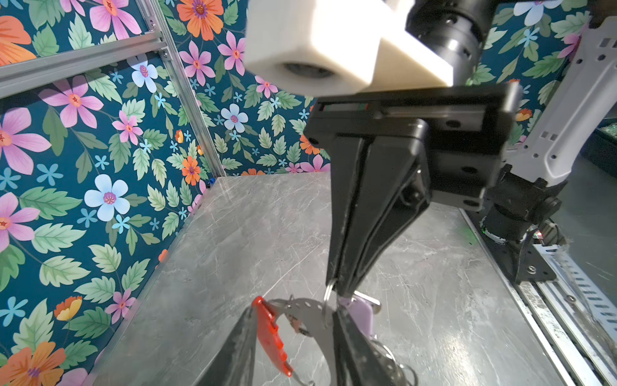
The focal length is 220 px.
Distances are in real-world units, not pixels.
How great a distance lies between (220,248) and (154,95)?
1.344ft

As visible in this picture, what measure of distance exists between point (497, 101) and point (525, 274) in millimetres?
460

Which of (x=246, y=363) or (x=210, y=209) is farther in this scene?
(x=210, y=209)

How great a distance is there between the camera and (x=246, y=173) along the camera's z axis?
0.835 m

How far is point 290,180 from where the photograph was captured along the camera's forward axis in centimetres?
69.4

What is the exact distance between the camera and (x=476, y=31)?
126 millimetres

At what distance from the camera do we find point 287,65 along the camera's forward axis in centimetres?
6.5

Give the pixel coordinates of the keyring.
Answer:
(301,308)

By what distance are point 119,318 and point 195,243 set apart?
19.8 cm

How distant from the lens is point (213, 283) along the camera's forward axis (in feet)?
1.532

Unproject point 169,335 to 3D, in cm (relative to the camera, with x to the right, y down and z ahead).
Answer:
(-23.5, 24.3, 40.2)

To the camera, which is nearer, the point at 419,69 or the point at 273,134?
the point at 419,69

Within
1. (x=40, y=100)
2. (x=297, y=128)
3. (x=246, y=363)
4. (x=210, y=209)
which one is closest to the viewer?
(x=246, y=363)

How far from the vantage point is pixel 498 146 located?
0.314 feet

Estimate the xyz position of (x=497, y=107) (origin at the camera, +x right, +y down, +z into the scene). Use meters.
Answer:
(0.081, -0.033, 0.086)

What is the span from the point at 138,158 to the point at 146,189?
0.238 feet

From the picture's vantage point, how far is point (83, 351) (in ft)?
1.264

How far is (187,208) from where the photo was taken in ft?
2.182
